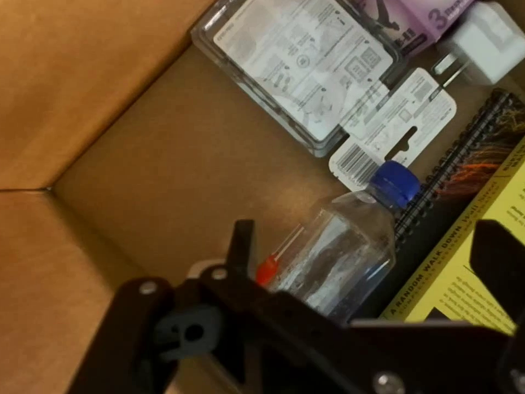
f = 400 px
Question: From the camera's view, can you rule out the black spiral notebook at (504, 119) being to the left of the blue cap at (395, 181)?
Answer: yes

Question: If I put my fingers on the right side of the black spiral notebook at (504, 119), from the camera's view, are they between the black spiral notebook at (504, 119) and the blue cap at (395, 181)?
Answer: no

